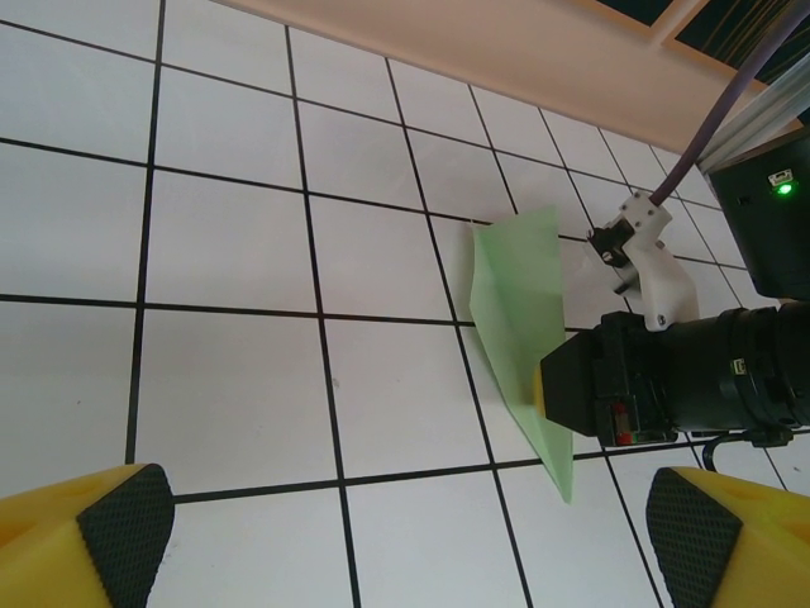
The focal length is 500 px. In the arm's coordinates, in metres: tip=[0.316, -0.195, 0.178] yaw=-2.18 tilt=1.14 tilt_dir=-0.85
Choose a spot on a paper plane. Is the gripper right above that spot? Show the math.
Paper plane: at (518, 298)
Spot straight below the gripper: (232, 585)
Error right in the image ≈ 0.180 m
Error up in the image ≈ 0.210 m
Image right, in the arm's axes = (cos(yaw), sin(yaw)) = (cos(-2.18), sin(-2.18)) = (-0.572, -0.820)
Image up, in the arm's axes = (-sin(yaw), cos(yaw)) = (0.820, -0.572)
Move = error right * image right + error up * image up = 0.180 * (-0.572, -0.820) + 0.210 * (0.820, -0.572) = (0.069, -0.268) m
New position = tip + move = (0.316, -0.195) + (0.069, -0.268) = (0.385, -0.463) m
Length of the move = sqrt(0.069^2 + (-0.268)^2) = 0.277 m
Lined up (within 0.02 m)? 0.277 >= 0.02, so no
